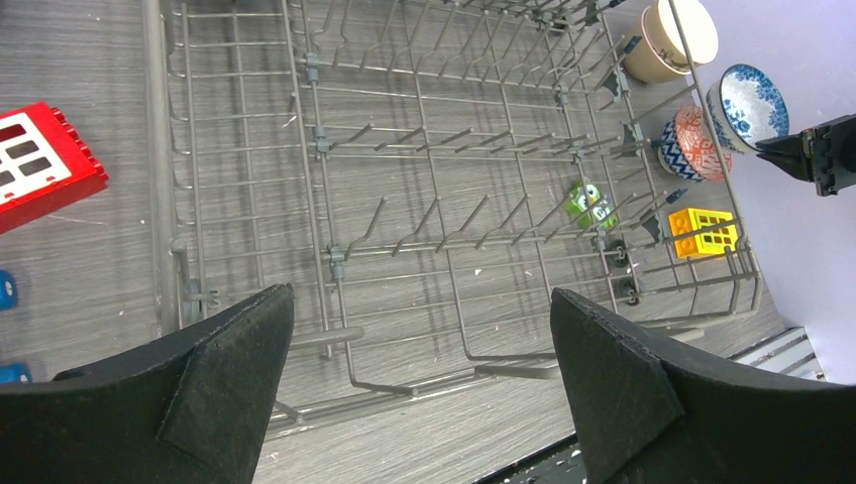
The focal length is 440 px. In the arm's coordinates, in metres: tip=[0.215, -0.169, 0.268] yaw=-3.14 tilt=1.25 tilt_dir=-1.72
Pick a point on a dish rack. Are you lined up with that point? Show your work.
Dish rack: at (379, 131)
Spot straight below the gripper: (294, 359)
Offset right in the image ≈ 0.059 m
Offset up in the image ≈ 0.233 m
Image right, in the arm's axes = (cos(yaw), sin(yaw)) = (cos(-3.14), sin(-3.14)) = (-1.000, -0.002)
Image up, in the arm's axes = (-sin(yaw), cos(yaw)) = (0.002, -1.000)
Move = offset right × image right + offset up × image up = 0.059 × (-1.000, -0.002) + 0.233 × (0.002, -1.000) = (-0.059, -0.233) m
Goal = tip + move = (0.215, -0.169) + (-0.059, -0.233) = (0.156, -0.402) m
Length of the move = √((-0.059)² + (-0.233)²) = 0.240 m
Lined up (within 0.02 m)? 0.240 ≥ 0.02, so no
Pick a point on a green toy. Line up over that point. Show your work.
Green toy: at (577, 204)
Spot straight below the gripper: (294, 359)
Offset right in the image ≈ 0.311 m
Offset up in the image ≈ 0.194 m
Image right, in the arm's axes = (cos(yaw), sin(yaw)) = (cos(-3.14), sin(-3.14)) = (-1.000, -0.002)
Image up, in the arm's axes = (-sin(yaw), cos(yaw)) = (0.002, -1.000)
Move = offset right × image right + offset up × image up = 0.311 × (-1.000, -0.002) + 0.194 × (0.002, -1.000) = (-0.311, -0.195) m
Goal = tip + move = (0.215, -0.169) + (-0.311, -0.195) = (-0.096, -0.364) m
Length of the move = √((-0.311)² + (-0.195)²) = 0.367 m
Lined up before the move (within 0.02 m)? 0.367 ≥ 0.02, so no
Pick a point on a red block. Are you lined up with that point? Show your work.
Red block: at (51, 171)
Spot straight below the gripper: (294, 359)
Offset right in the image ≈ -0.184 m
Offset up in the image ≈ 0.115 m
Image right, in the arm's axes = (cos(yaw), sin(yaw)) = (cos(-3.14), sin(-3.14)) = (-1.000, -0.002)
Image up, in the arm's axes = (-sin(yaw), cos(yaw)) = (0.002, -1.000)
Move = offset right × image right + offset up × image up = -0.184 × (-1.000, -0.002) + 0.115 × (0.002, -1.000) = (0.184, -0.115) m
Goal = tip + move = (0.215, -0.169) + (0.184, -0.115) = (0.399, -0.284) m
Length of the move = √(0.184² + (-0.115)²) = 0.217 m
Lined up (within 0.02 m)? 0.217 ≥ 0.02, so no
